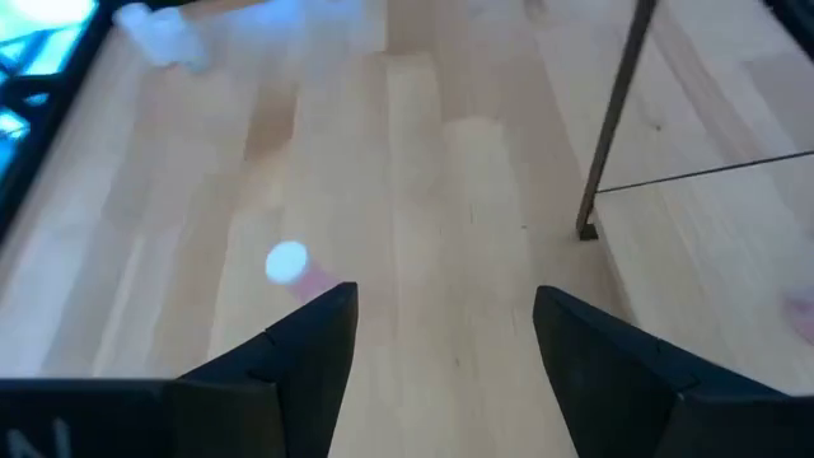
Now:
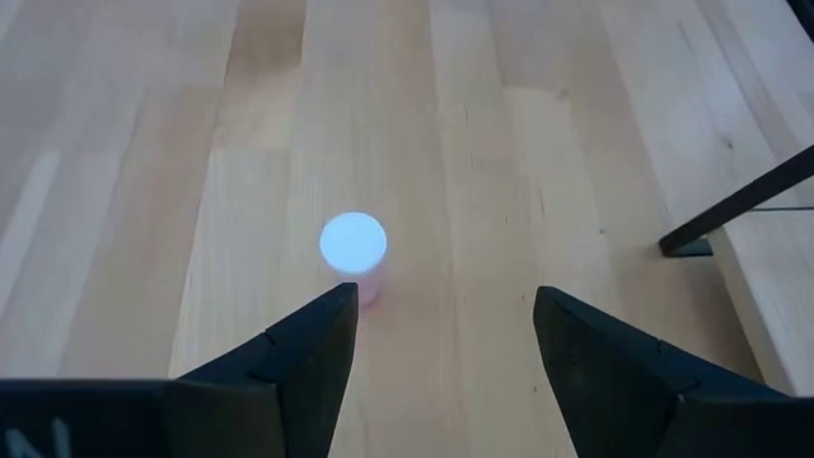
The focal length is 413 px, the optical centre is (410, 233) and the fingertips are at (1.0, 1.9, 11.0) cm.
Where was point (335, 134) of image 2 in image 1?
[314, 187]
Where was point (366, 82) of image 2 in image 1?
[339, 142]
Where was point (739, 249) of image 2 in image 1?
[606, 228]
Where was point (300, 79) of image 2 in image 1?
[292, 150]
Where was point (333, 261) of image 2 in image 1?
[276, 278]
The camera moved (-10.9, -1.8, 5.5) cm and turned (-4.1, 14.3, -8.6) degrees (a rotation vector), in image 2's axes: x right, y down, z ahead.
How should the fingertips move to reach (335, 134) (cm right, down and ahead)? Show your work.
In image 1: (314, 187)
Lens distortion: small
Corrected for the turn = (314, 187) rotated by (4.1, -14.3, 8.6) degrees = (206, 127)
Disparity in x = 206 - 335 = -129 px
Pixels from centre = 206 - 410 = -204 px
Depth = (focal length × move right - pixels from centre × move ahead) / disparity = (413 × (-10.9) - (-204) × 5.5) / (-129) = (-4501.7 - (-1122)) / (-129) = -3379.7 / (-129) = 26.2 cm
Right of the camera = (x - centre x) × depth / focal length = (335 - 410) × 26.2 / 413 = -4.8 cm
Down from the camera = (y - centre y) × depth / focal length = (134 - 233) × 26.2 / 413 = -6.3 cm
Offset = (right, down, depth) - fingertips = (-4.8, -6.3, 26.2) - (1.0, 1.9, 11.0) = (-5.8, -8.2, 15.2) cm
Would the fingertips close on that exact spot? no
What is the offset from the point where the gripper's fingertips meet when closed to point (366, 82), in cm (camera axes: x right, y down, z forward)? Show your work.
In image 1: (339, 142)
Lens distortion: small
Corrected for the turn = (339, 142) rotated by (4.1, -14.3, 8.6) degrees = (242, 83)
Disparity in x = 242 - 366 = -124 px
Pixels from centre = 242 - 410 = -168 px
Depth = (focal length × move right - pixels from centre × move ahead) / disparity = (413 × (-10.9) - (-168) × 5.5) / (-124) = (-4501.7 - (-924)) / (-124) = -3577.7 / (-124) = 28.9 cm
Right of the camera = (x - centre x) × depth / focal length = (366 - 410) × 28.9 / 413 = -3.1 cm
Down from the camera = (y - centre y) × depth / focal length = (82 - 233) × 28.9 / 413 = -10.6 cm
Offset = (right, down, depth) - fingertips = (-3.1, -10.6, 28.9) - (1.0, 1.9, 11.0) = (-4.1, -12.5, 17.9) cm
Would the fingertips close on that exact spot? no
